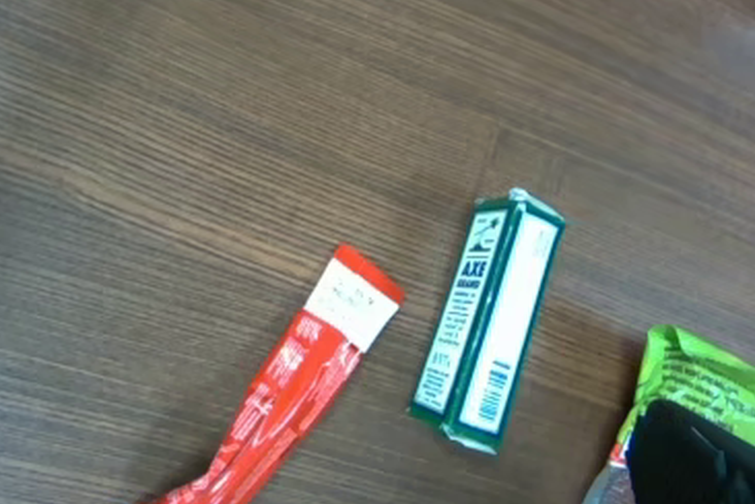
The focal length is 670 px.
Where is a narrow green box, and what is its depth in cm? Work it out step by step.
Location: (463, 395)
Endpoints: (451, 436), (530, 197)
Size in the image = √((530 − 451)² + (436 − 197)²) = 252 px
True size ≈ 9.7 cm
Depth = focal length × true size ÷ size in the image = 670 × 9.7 ÷ 252 = 25.8 cm
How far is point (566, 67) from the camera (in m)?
0.318
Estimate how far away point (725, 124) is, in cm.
34.0
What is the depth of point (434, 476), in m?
0.278
